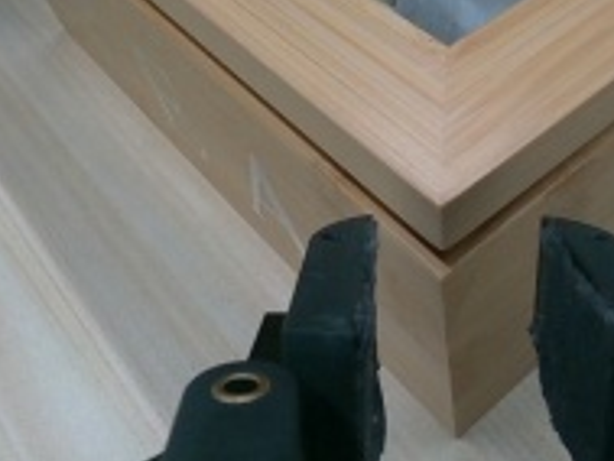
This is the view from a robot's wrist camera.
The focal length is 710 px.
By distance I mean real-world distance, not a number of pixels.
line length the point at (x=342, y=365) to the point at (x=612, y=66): 6.7 cm
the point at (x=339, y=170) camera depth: 12.7 cm
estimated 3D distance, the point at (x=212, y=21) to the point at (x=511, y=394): 11.2 cm
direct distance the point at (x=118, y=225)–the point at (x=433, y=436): 12.0 cm
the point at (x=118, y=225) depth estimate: 23.1 cm
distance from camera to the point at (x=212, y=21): 12.9 cm
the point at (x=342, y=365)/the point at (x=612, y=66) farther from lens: the point at (x=612, y=66)
